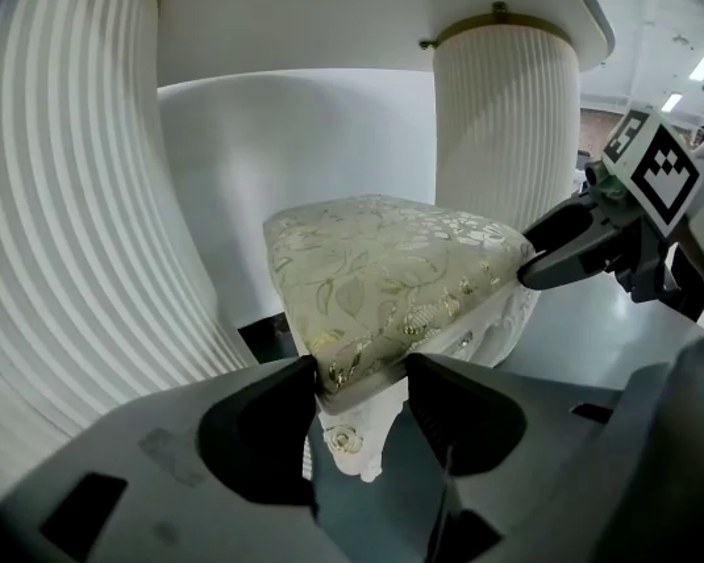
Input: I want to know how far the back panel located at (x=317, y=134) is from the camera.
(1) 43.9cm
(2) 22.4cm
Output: 1
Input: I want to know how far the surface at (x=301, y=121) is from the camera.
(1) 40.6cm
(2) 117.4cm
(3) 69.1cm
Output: 1
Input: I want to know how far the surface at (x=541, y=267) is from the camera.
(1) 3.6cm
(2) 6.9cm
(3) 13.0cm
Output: 3
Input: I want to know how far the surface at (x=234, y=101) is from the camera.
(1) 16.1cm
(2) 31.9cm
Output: 2
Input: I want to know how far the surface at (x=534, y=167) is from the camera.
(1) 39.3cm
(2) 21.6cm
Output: 2
